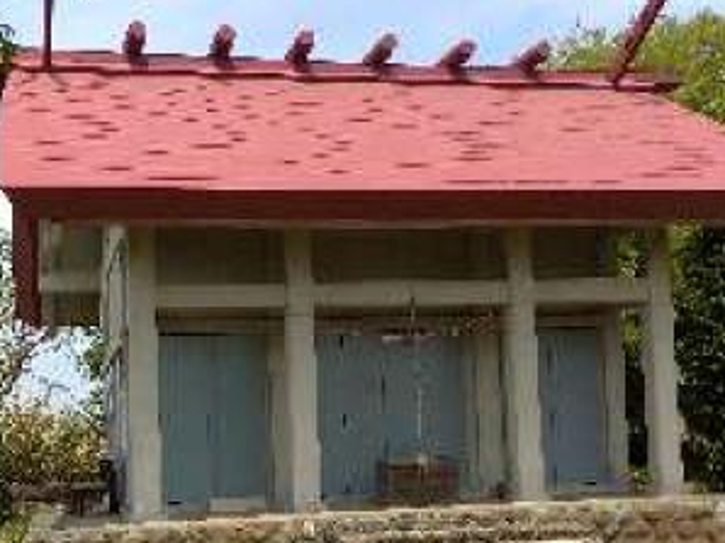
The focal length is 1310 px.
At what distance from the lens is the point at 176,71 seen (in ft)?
55.4

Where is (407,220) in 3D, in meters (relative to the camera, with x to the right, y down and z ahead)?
(0.46, -0.52, 13.65)

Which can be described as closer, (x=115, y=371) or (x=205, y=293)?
(x=205, y=293)

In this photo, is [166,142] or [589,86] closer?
[166,142]

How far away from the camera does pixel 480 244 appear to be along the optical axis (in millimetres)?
15643

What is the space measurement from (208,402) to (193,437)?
0.42 m

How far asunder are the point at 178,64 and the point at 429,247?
414 centimetres

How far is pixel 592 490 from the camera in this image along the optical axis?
52.5 feet

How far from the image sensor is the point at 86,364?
29.0 metres

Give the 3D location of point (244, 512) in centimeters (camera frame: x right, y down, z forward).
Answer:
(-133, 272, 1464)

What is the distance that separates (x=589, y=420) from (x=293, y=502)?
14.6 feet

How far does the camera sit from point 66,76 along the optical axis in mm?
16505

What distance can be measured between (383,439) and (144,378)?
11.3ft

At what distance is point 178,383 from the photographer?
48.3ft

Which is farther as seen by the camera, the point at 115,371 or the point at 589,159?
the point at 115,371

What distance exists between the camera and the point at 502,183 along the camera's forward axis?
13809 mm

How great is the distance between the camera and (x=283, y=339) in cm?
1469

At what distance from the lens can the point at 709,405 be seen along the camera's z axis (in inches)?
763

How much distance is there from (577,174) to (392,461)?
3.79 m

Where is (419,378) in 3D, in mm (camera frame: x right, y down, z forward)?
(675, 1272, 15578)

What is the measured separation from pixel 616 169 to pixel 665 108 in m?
3.46
